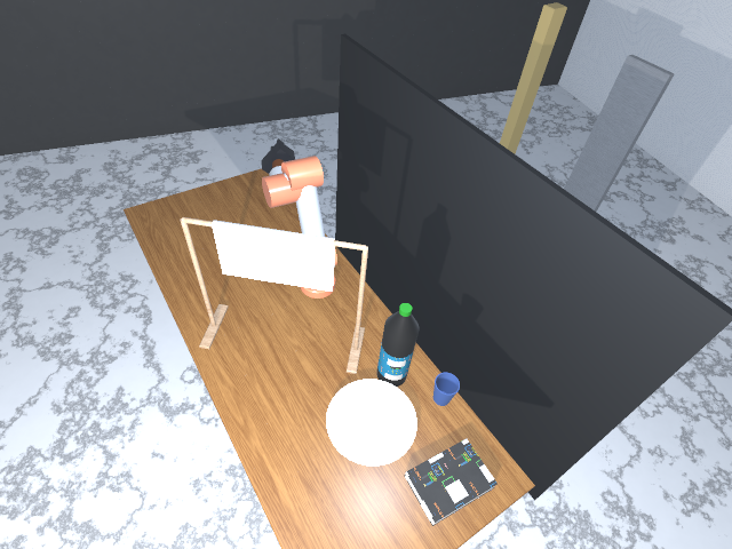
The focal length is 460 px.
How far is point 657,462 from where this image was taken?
198.1 cm

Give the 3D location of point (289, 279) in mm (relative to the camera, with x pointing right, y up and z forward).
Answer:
(-193, -13, 1179)

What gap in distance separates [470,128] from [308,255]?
0.652 m

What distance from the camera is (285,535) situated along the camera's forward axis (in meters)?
1.052

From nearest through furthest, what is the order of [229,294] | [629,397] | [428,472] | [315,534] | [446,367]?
[315,534]
[428,472]
[629,397]
[229,294]
[446,367]

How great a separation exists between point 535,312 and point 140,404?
1655 mm

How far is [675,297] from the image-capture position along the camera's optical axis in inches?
40.88

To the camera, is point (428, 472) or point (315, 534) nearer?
point (315, 534)

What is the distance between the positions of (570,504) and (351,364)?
1180 millimetres

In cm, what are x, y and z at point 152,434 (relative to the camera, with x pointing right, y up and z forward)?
(-87.9, -65.7, 191.5)

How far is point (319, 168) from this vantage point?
51.75 inches

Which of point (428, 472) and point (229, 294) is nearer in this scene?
point (428, 472)

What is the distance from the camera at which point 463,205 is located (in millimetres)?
1536

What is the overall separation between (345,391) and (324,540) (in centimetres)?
36.3

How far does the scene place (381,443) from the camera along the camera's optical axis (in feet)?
3.957

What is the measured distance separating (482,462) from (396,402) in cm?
26.6

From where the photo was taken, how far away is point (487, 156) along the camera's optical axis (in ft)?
4.467

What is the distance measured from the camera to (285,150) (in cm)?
142.4

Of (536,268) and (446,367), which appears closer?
(536,268)

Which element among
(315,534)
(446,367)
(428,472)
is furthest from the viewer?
(446,367)

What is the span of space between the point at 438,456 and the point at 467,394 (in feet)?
2.799

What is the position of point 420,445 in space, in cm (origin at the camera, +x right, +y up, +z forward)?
(14.2, -44.6, 121.3)

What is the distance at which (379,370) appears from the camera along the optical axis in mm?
1304
